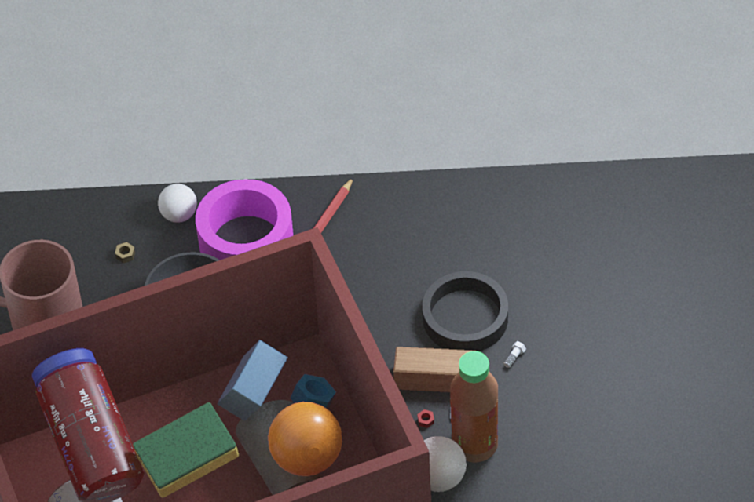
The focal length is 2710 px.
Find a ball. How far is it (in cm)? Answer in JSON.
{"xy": [444, 463], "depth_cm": 276.5}
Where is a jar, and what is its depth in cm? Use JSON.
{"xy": [87, 427], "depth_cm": 268.5}
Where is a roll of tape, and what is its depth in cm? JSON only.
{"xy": [238, 205], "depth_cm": 301.6}
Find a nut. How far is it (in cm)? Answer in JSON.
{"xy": [426, 414], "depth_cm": 285.8}
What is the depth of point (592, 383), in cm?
288.0
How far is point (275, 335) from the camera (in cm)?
289.9
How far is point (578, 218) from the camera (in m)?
3.014
